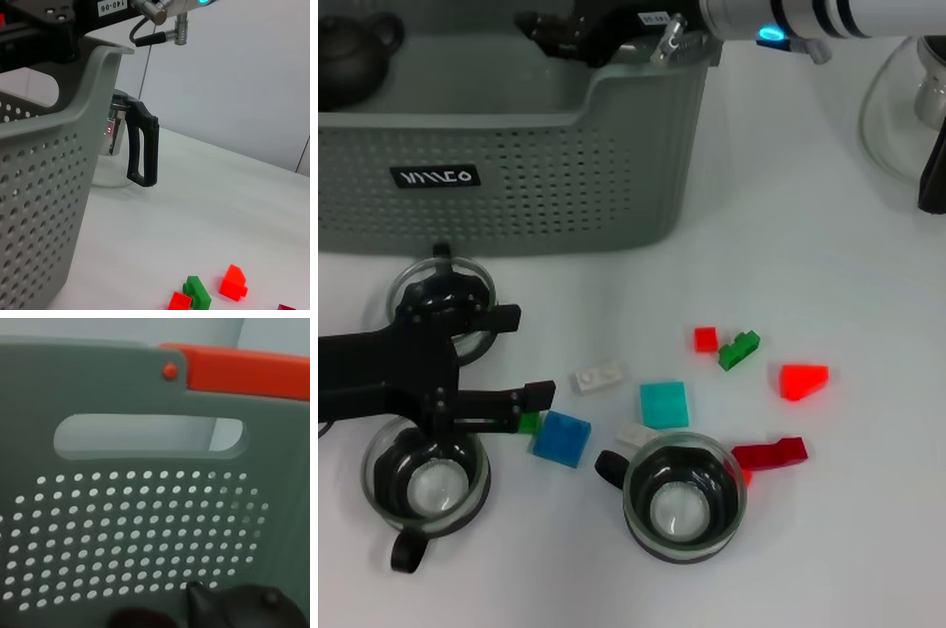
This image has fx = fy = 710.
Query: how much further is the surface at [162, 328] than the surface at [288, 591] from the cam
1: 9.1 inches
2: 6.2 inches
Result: 2
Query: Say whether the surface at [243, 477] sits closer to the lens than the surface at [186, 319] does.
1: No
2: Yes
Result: 2
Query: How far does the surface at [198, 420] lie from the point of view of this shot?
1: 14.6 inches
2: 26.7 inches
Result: 2
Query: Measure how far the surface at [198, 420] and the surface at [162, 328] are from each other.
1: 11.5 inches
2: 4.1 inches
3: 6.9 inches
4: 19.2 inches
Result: 2
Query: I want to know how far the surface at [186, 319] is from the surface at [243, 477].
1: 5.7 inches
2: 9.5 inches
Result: 2
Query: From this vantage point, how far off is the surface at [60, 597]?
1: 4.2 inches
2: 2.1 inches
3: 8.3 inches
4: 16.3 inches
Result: 4
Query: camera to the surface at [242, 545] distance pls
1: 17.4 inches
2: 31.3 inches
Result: 1
